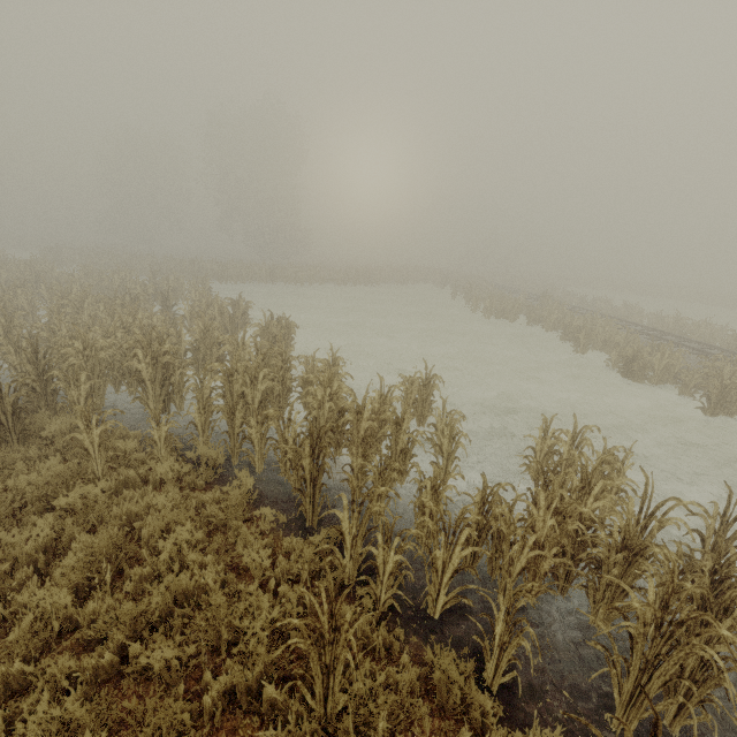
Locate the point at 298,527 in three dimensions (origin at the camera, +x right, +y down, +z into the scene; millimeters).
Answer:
(-1107, 2534, 5855)

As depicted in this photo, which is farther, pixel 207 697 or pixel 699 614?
pixel 207 697

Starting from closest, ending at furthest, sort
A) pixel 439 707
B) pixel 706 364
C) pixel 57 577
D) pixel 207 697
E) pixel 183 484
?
pixel 207 697 < pixel 439 707 < pixel 57 577 < pixel 183 484 < pixel 706 364

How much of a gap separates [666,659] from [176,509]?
20.3 feet

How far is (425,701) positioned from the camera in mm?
3736

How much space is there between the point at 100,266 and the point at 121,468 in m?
33.0

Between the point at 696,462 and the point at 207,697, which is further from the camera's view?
the point at 696,462

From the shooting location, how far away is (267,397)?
7945mm

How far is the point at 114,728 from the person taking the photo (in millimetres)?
3369

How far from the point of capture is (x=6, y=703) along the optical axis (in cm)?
349

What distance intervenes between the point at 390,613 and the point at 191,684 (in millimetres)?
2153

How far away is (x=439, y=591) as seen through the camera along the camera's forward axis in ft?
14.7

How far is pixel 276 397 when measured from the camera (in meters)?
8.75

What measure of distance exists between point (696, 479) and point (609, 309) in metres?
25.1

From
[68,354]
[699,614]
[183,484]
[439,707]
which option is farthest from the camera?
[68,354]

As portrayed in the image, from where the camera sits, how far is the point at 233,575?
456cm

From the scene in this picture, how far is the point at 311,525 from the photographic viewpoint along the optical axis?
19.5 feet

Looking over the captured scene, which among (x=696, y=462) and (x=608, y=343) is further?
(x=608, y=343)
